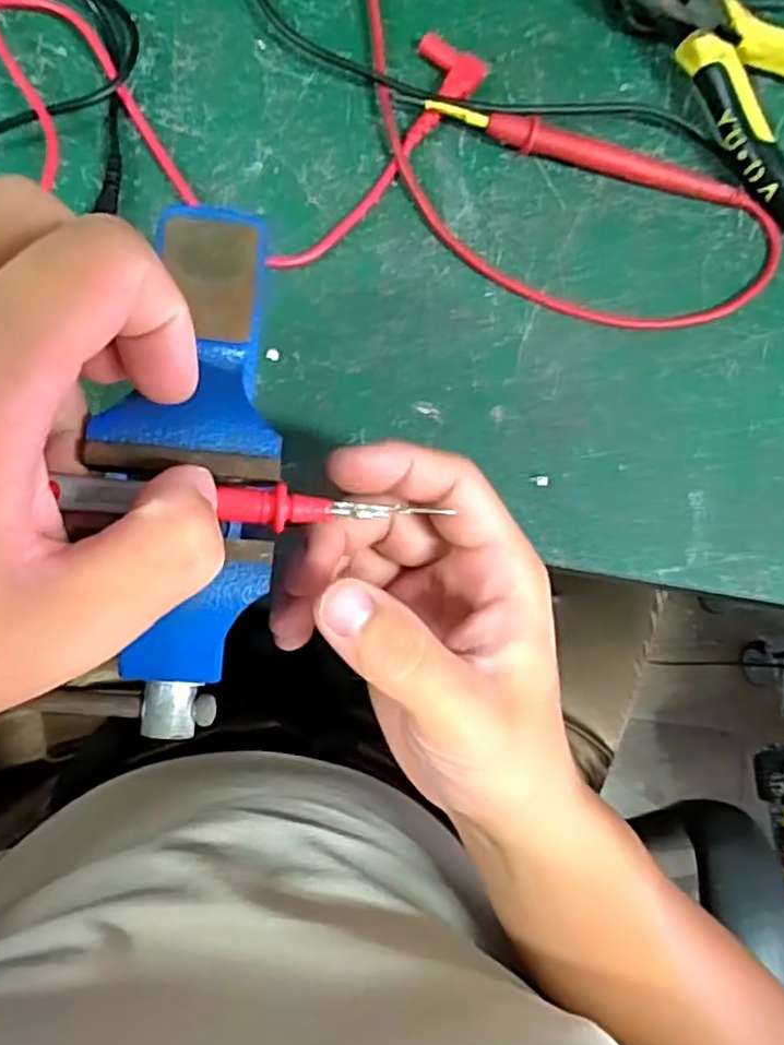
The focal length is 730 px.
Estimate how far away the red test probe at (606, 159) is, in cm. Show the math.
Edge pixels: (425, 107), (748, 195)
Physical size: about 14.6 cm
Size in pixels = sqrt((748 - 425)^2 + (195 - 107)^2) = 335 px
Depth = focal length * physical size / size in pixels = 730 * 14.6 / 335 = 31.8 cm
